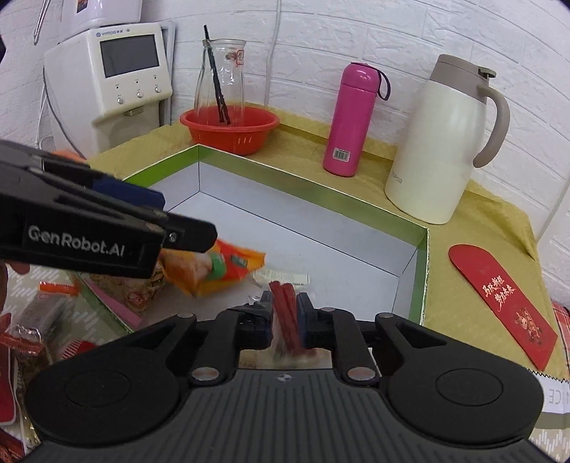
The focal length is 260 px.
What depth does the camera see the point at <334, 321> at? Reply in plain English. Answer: 8.8 centimeters.
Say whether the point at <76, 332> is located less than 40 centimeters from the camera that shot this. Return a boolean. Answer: True
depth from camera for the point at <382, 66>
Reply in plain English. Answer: Estimated at 38.7 centimeters.
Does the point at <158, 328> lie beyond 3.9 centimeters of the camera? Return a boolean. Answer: True
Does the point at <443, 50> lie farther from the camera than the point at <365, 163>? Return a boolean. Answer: False
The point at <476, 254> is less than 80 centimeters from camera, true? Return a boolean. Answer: True
